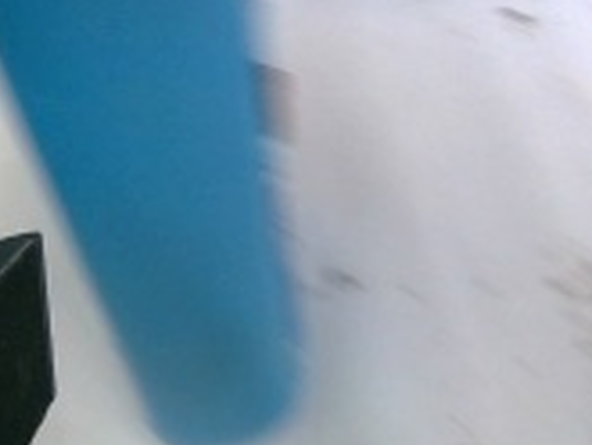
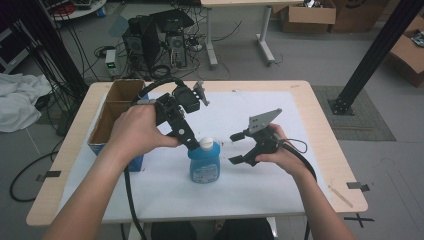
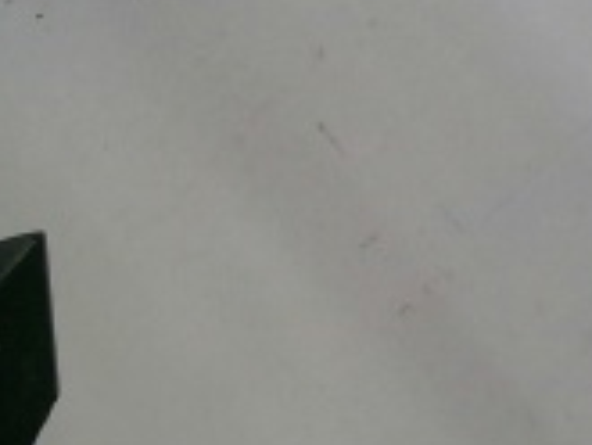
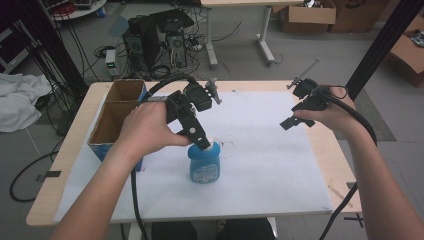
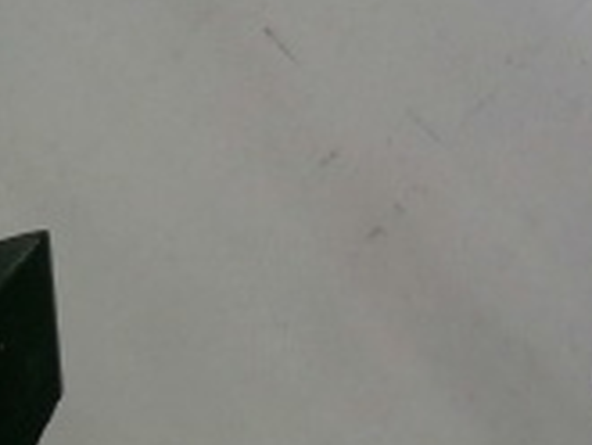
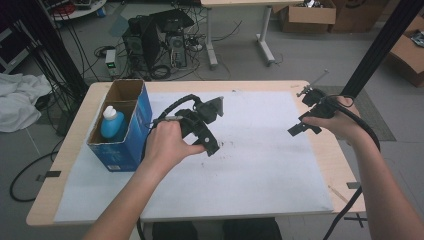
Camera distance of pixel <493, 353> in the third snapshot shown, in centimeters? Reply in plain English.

27.8 centimetres, roughly.

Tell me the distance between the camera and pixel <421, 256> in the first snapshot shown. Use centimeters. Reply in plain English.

Its depth is about 24.3 centimetres.

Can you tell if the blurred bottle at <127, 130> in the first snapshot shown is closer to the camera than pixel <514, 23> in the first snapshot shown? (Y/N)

Y

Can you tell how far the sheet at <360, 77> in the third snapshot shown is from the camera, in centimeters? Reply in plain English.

I'd estimate 28.7 centimetres.

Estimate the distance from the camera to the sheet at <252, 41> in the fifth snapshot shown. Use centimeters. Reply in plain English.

Approximately 25.1 centimetres.

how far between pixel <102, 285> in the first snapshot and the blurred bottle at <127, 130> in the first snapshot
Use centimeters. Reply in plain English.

4.4 centimetres or so.

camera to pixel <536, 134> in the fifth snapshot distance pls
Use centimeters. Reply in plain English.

I'd say 24.1 centimetres.

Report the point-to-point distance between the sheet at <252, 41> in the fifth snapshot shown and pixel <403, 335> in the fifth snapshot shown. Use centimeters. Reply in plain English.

Estimated: 10.4 centimetres.

